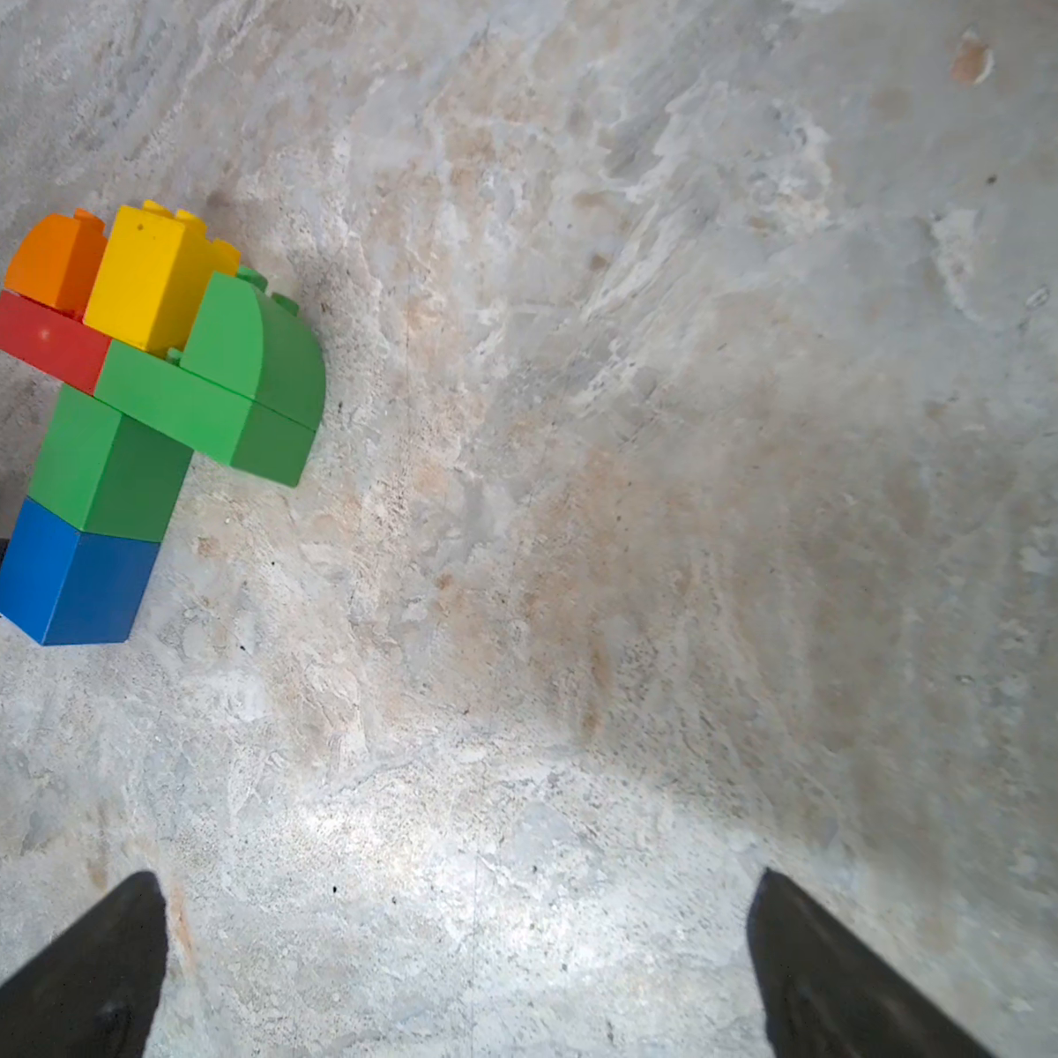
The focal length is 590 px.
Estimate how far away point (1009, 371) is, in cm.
13.3
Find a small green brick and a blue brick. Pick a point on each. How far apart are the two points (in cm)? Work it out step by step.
Small green brick: pixel (112, 472), depth ≈ 20.0 cm
Blue brick: pixel (70, 578), depth ≈ 20.4 cm
Offset across the image ≈ 3.7 cm
Depth offset = 20.4 - 20.0 = 0.4 cm
Straight-line distance = sqrt(offset across the image^2 + depth offset^2) = sqrt(3.7^2 + 0.4^2) = 3.7 cm
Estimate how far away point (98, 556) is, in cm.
20.8
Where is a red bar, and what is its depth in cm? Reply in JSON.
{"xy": [47, 339], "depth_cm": 20.7}
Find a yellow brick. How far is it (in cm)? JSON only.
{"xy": [159, 258], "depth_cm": 18.6}
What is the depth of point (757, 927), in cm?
9.1
